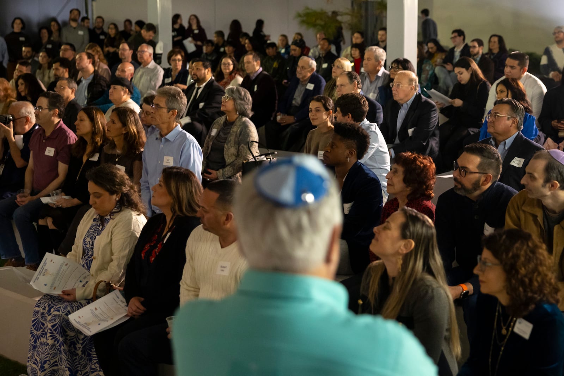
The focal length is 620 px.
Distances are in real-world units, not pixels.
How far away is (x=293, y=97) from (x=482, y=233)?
15.0 ft

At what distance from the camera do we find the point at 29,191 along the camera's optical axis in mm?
5176

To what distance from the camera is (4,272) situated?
3973 mm

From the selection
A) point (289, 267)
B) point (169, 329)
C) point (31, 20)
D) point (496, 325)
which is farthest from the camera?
point (31, 20)

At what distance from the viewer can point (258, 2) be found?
14719 mm

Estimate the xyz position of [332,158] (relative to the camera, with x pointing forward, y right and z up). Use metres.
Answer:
(3.86, 0.31, 0.18)

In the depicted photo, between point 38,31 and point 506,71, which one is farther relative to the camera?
point 38,31

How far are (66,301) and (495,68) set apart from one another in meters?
7.56

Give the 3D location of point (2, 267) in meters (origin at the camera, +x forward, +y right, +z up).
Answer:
(4.06, -1.82, -0.52)

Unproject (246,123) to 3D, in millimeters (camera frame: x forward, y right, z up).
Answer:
(5191, -292, 535)

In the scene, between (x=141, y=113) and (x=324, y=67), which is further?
(x=324, y=67)

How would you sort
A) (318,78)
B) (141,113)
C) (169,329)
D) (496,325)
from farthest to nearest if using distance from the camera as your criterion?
(318,78), (141,113), (169,329), (496,325)

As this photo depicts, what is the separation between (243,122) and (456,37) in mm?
5970

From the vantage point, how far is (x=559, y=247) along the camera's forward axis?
9.05 feet

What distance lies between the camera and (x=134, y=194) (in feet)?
11.6

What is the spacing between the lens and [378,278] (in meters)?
2.39

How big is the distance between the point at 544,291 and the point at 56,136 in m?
4.14

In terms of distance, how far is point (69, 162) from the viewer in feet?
16.4

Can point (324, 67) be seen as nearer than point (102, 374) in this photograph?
No

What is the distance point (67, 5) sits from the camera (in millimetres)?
14500

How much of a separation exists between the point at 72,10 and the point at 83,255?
1071 cm

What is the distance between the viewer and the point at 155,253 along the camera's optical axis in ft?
10.2

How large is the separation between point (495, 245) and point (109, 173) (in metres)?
2.22
